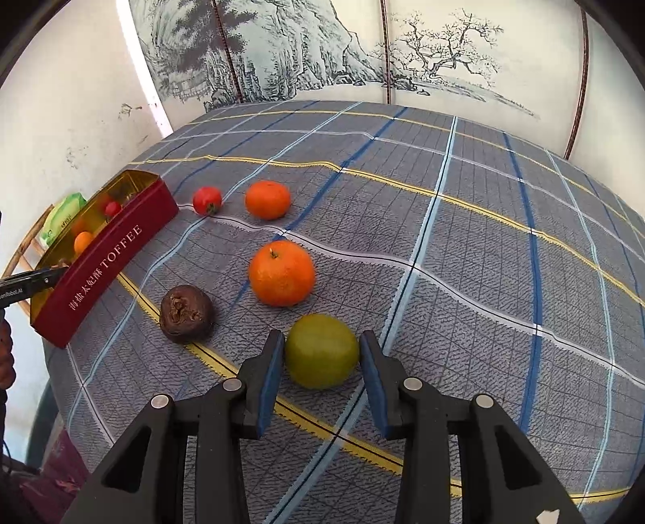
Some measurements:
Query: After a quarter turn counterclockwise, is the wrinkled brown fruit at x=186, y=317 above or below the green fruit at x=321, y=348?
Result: Below.
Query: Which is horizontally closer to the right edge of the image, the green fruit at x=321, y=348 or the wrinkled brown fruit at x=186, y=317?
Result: The green fruit.
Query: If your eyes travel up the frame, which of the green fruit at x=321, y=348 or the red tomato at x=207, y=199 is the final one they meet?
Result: The red tomato.
